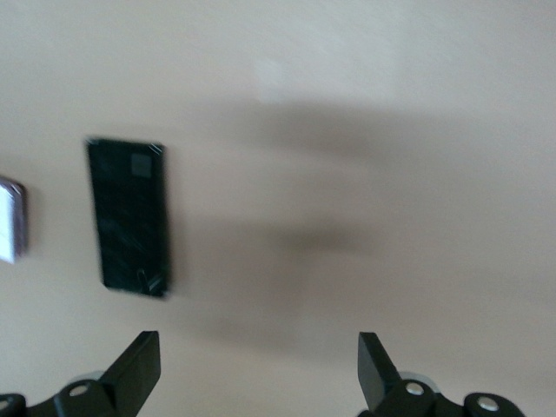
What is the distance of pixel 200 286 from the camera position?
13.74 inches

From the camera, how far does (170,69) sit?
268 millimetres

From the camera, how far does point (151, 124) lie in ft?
0.95

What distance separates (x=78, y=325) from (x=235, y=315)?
0.20 meters

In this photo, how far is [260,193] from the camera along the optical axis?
0.978 ft

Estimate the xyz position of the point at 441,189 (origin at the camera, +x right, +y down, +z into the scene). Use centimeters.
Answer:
(13.1, -1.8, 27.2)

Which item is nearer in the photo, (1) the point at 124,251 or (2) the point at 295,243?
(2) the point at 295,243

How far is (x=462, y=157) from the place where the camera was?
260 mm

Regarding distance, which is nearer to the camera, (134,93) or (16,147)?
(134,93)

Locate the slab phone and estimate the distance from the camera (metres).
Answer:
(129, 217), 0.323 metres

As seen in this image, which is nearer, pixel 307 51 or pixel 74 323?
pixel 307 51

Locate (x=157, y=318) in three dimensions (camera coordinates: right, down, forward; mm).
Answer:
(-138, 119, 376)

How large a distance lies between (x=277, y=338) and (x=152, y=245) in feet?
0.53

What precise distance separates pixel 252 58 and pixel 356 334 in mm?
274

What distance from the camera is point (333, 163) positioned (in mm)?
278

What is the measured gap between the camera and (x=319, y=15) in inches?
9.34

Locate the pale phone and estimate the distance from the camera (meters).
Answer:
(11, 220), 0.337 meters

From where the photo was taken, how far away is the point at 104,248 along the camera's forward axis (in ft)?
1.12

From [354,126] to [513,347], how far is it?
26.2 centimetres
